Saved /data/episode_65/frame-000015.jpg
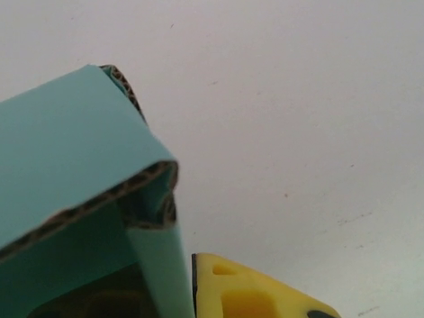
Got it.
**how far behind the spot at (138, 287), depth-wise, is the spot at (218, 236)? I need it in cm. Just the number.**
6.4

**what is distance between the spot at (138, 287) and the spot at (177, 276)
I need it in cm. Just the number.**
1.7

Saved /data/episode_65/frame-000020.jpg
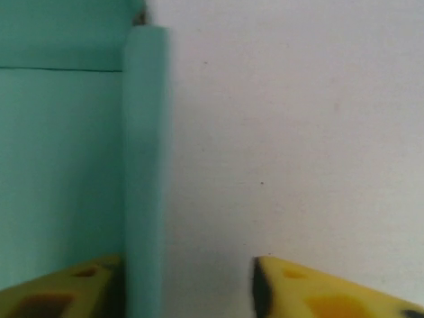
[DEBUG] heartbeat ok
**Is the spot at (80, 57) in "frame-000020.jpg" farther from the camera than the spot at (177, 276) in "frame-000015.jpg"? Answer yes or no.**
yes

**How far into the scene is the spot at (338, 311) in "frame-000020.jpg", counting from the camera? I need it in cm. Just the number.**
7.6

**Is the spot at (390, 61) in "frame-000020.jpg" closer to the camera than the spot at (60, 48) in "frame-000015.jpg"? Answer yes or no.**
yes

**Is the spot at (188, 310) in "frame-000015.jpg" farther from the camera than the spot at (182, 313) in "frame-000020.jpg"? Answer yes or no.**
no

